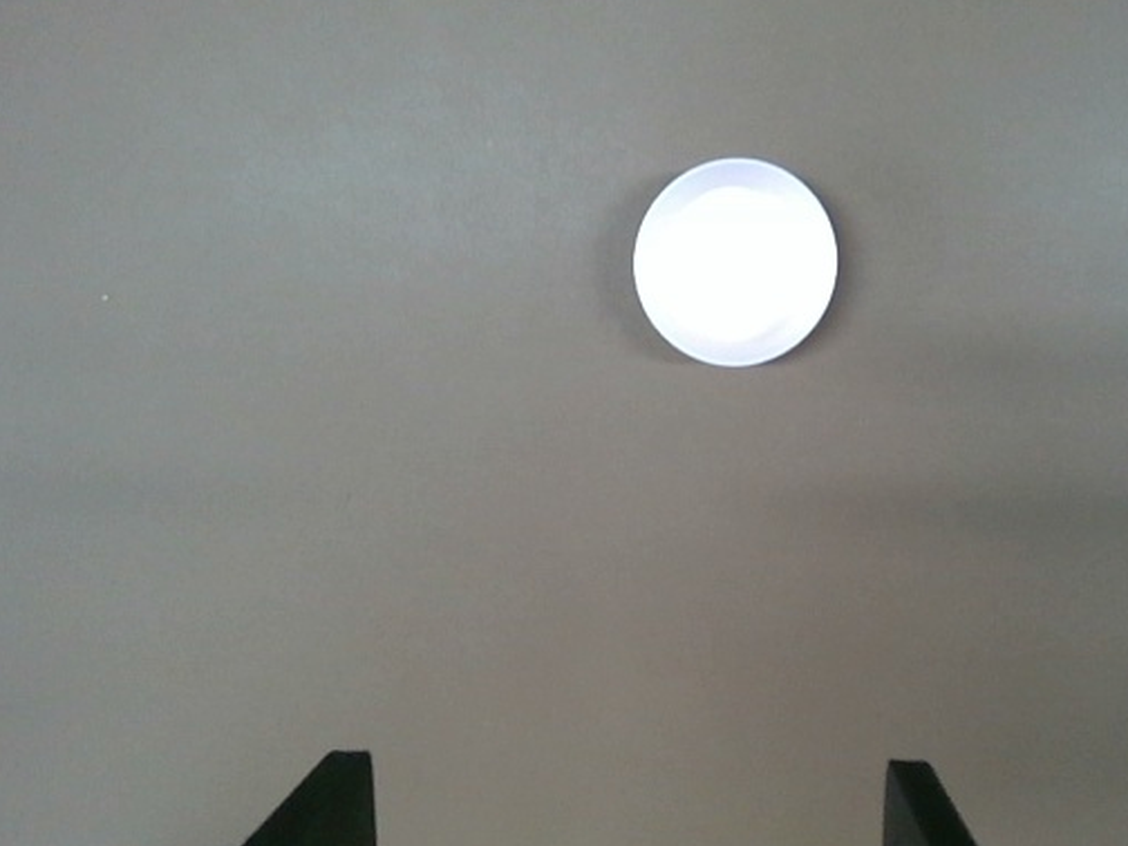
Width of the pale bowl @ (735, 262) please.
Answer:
About 12.3 cm, judging by the image.
